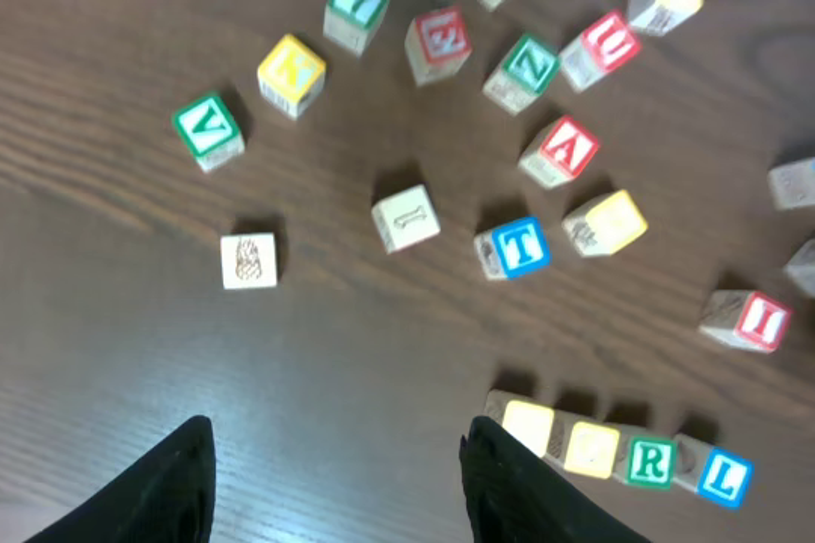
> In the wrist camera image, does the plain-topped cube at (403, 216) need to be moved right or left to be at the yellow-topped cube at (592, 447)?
Right
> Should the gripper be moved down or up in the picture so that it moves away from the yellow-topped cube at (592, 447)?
Up
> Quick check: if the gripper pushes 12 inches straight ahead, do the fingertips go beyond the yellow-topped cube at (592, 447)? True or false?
True
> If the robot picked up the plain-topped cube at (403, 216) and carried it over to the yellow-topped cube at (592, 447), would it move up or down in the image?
Down
